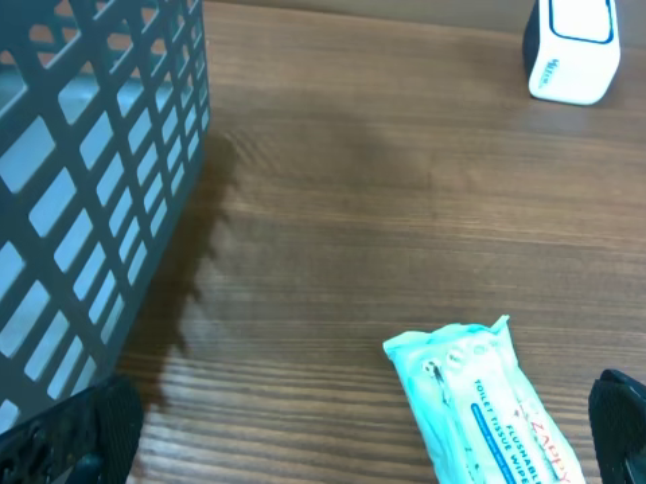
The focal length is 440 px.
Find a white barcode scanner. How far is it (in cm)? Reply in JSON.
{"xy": [571, 46], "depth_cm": 46.4}
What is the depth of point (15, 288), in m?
0.144
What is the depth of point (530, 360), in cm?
29.6
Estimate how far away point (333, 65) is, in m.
0.504
